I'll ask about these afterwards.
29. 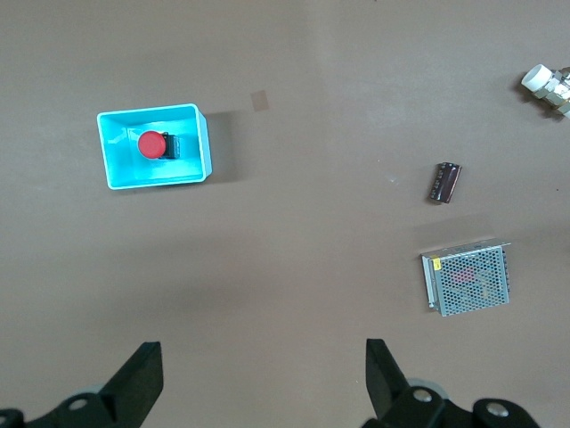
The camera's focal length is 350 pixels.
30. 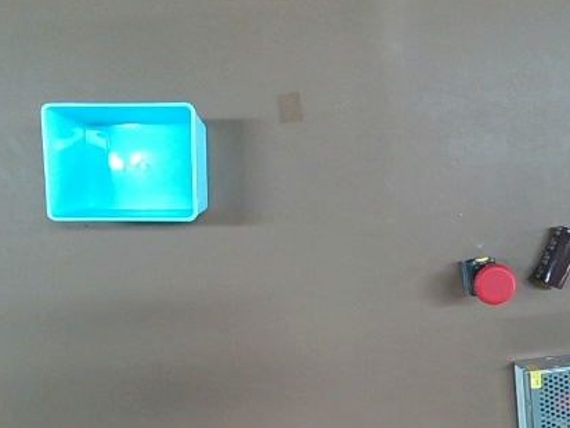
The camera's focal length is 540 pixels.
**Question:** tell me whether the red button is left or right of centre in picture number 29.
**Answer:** left

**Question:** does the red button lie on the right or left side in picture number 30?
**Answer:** right

